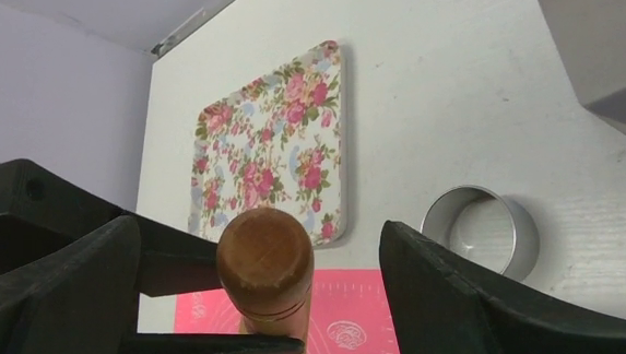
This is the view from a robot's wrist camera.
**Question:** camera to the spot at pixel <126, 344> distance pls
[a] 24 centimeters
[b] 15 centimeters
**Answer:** b

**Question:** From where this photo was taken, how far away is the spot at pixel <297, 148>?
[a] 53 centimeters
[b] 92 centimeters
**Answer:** a

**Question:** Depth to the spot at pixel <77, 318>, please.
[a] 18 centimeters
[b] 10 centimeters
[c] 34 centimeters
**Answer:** b

